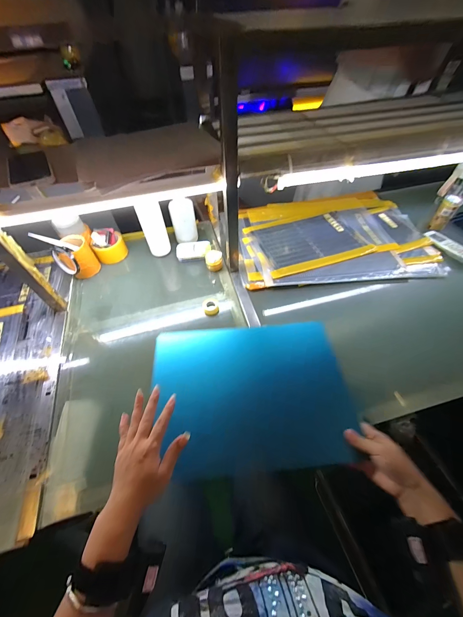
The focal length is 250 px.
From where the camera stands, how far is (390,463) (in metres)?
0.397

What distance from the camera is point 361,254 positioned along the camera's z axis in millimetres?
779

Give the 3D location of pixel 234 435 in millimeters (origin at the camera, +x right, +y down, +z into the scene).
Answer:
(6, 264, 520)

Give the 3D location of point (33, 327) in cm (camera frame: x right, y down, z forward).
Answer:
(-51.0, 4.8, 64.4)

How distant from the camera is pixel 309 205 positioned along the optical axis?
962 millimetres

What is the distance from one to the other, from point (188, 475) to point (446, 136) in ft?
3.183

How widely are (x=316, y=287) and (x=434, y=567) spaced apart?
594mm

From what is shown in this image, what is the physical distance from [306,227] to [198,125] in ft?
1.495

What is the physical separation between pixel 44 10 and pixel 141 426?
79.23 inches

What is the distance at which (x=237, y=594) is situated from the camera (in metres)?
0.234

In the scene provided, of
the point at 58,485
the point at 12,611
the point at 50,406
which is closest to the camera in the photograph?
the point at 58,485

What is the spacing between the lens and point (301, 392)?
1.770 ft

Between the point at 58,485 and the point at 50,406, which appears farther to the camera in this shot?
the point at 50,406

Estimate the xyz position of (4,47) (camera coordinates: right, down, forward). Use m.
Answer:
(-1.007, -1.162, 1.114)

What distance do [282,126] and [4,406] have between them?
922 millimetres

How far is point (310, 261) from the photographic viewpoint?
76.3 cm

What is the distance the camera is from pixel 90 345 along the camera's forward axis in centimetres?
62.5

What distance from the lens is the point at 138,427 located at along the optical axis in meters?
0.406

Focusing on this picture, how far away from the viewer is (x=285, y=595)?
0.226 metres

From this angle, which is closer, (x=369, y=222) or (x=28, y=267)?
(x=28, y=267)

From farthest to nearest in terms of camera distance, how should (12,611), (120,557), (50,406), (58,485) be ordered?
(12,611) → (50,406) → (58,485) → (120,557)

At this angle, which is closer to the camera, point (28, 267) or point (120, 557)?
point (120, 557)

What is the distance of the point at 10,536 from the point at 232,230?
731mm
